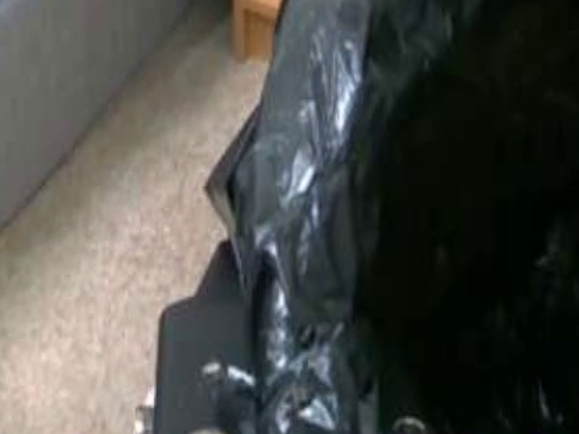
**I'd like to know the distance between the spot at pixel (43, 94) and the spot at pixel (167, 103).
A) 37 centimeters
B) 17 centimeters
C) 25 centimeters**
B

**Camera-to-spot at pixel (92, 307) range?
A) 92 centimeters
B) 60 centimeters
C) 142 centimeters**
B

**Pick the farther one: the spot at pixel (167, 103) or the spot at pixel (43, 94).
A) the spot at pixel (43, 94)
B) the spot at pixel (167, 103)**
B

**What's the depth to the spot at pixel (36, 240)?
A) 64 centimeters
B) 37 centimeters**
A

**Say the depth of the spot at pixel (27, 40).
A) 106 centimeters
B) 59 centimeters**
B

**Can you measure the spot at pixel (92, 307) to the spot at pixel (36, 240)?
A) 5 centimeters
B) 10 centimeters**
B

**What's the straight distance from the spot at pixel (27, 40) over to the spot at pixel (90, 351)?
A) 10 centimeters
B) 22 centimeters
C) 15 centimeters**
B

